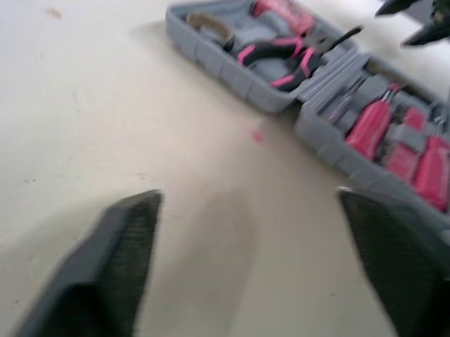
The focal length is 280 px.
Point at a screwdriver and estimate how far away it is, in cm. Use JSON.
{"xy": [368, 133], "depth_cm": 19.9}
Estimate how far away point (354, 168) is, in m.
0.175
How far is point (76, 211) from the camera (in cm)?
11.4
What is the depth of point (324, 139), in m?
0.178
